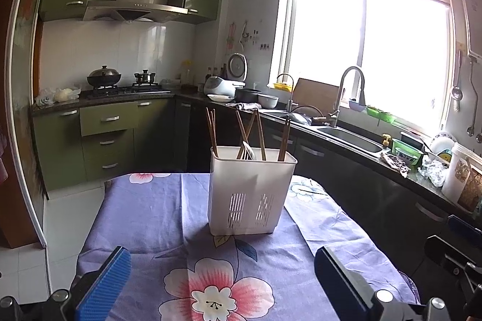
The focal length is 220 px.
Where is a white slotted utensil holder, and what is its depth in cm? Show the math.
Position in the image: (248, 191)
Edge pixels: (209, 189), (286, 195)
Size in the image = √((286 − 209)² + (195 − 189)²) = 77 px
True size ≈ 14.0 cm
Distance from the camera = focal length × true size / size in the image = 220 × 14.0 / 77 = 40.0 cm
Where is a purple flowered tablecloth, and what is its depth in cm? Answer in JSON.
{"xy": [166, 218], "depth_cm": 45.2}
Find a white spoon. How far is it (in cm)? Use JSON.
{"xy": [248, 151], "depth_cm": 38.8}
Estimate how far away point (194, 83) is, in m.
2.37
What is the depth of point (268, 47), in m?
1.62
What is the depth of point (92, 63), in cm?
167.7
